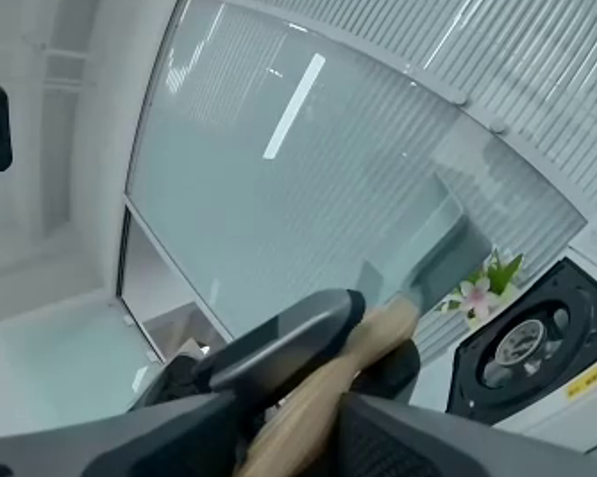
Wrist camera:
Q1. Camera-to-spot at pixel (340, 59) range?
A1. 25.4 inches

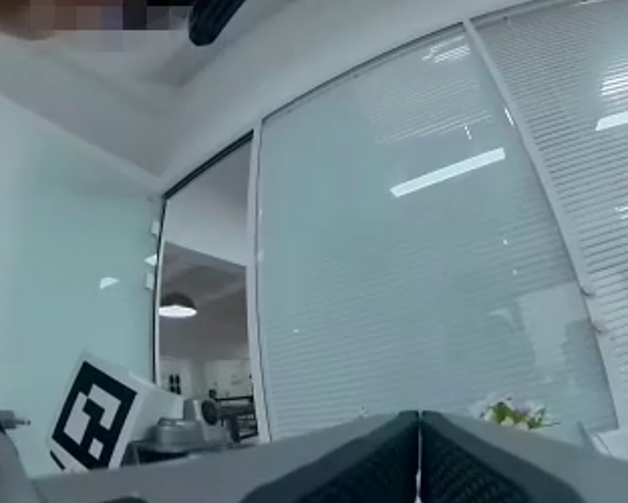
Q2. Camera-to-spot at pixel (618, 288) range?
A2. 19.2 inches

